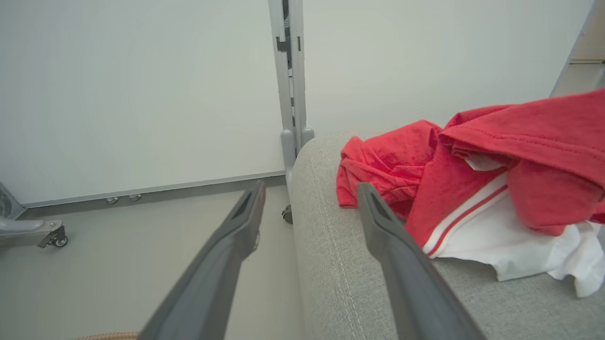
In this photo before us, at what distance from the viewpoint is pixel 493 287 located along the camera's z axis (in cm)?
19.6

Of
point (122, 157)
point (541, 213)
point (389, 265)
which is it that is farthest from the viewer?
point (122, 157)

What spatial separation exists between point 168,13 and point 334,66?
0.46 metres

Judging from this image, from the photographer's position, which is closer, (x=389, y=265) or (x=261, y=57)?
(x=389, y=265)

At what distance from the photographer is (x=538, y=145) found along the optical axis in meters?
0.15

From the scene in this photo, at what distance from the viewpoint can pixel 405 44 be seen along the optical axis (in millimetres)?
679

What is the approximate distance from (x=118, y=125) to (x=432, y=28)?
99.6 cm

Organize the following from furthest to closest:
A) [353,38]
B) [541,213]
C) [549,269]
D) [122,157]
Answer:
[122,157] > [353,38] > [549,269] > [541,213]

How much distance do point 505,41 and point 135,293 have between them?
4.434ft

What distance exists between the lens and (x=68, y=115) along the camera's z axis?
64.8cm

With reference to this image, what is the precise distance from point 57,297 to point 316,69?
3.259 ft

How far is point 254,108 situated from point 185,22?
0.28 metres

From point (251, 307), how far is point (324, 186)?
404 mm

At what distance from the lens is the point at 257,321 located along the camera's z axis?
1.785 ft

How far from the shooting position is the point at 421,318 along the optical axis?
0.06 meters

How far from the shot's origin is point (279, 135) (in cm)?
80.1

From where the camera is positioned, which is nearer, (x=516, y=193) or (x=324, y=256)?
(x=516, y=193)

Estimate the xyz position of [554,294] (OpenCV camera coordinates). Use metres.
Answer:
(0.217, 0.093, 0.185)

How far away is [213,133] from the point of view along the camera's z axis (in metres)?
0.76

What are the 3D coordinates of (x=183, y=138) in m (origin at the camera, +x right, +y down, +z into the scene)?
(-0.399, -0.163, 0.749)

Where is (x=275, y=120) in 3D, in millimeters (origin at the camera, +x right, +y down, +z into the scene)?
(-95, -225, 766)

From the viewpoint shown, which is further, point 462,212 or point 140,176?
point 140,176

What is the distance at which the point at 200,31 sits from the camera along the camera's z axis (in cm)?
59.1
